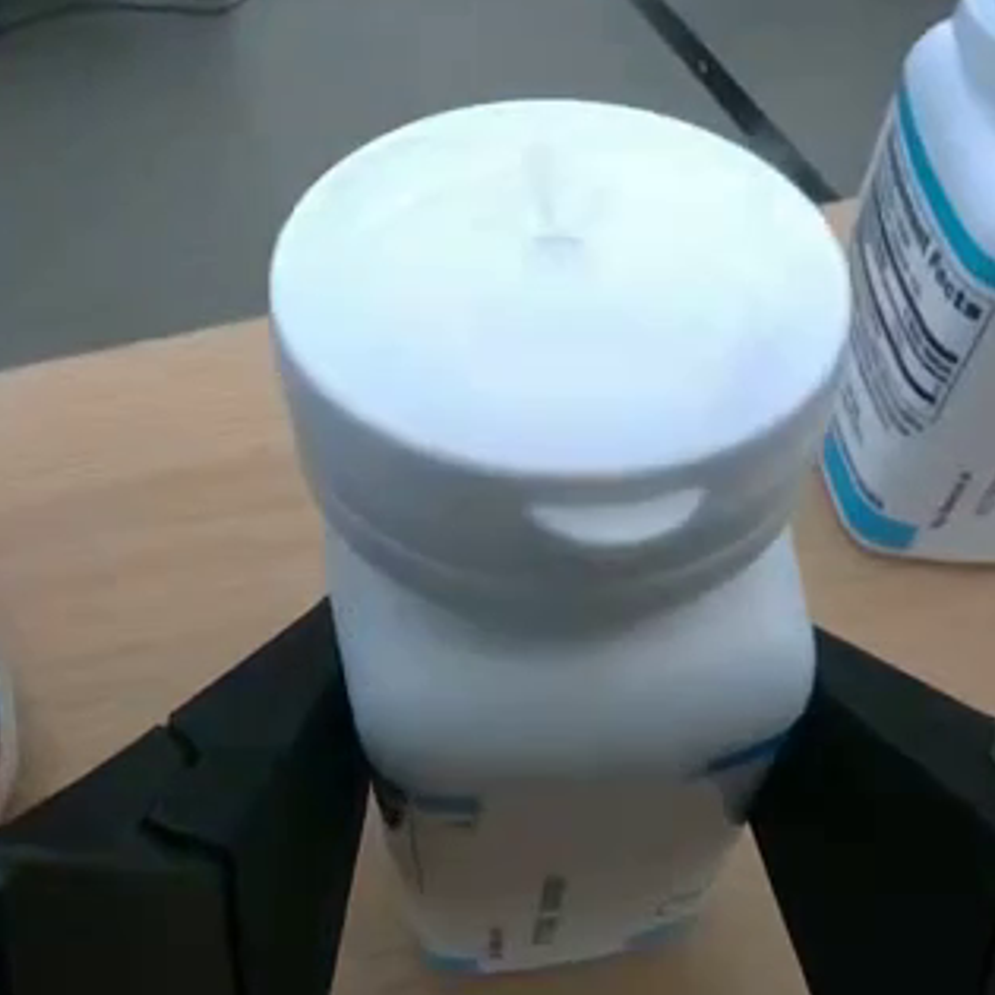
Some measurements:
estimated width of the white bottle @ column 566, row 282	3.7 centimetres
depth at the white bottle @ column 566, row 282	7.1 centimetres
